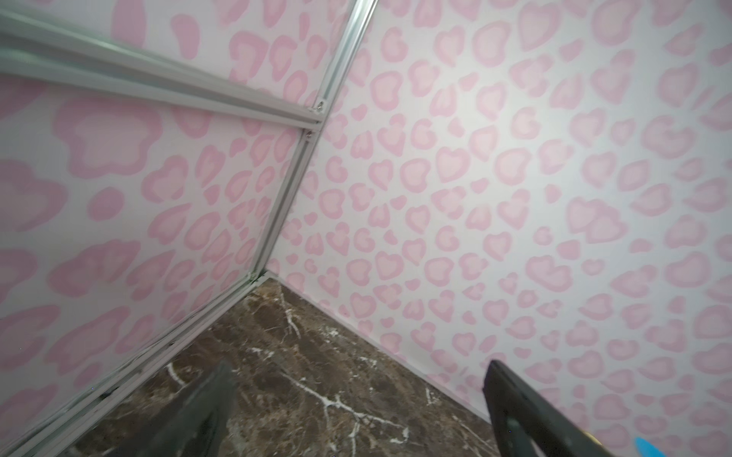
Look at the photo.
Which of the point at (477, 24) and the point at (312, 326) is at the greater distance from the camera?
Comparing how far the point at (477, 24) and the point at (312, 326) are from the camera, the farther is the point at (312, 326).
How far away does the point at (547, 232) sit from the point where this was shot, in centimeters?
The point at (547, 232) has a depth from the camera of 54.5 centimeters.
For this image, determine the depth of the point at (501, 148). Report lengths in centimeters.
From the viewpoint of this photo, the point at (501, 148) is 52.6 centimeters away.
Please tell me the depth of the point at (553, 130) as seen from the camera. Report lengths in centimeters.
The camera is separated from the point at (553, 130) by 50.0 centimeters.
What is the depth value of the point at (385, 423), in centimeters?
From the lens, the point at (385, 423) is about 50.2 centimeters away.
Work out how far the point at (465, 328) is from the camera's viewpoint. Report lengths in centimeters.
From where the picture was taken, the point at (465, 328) is about 63.5 centimeters away.
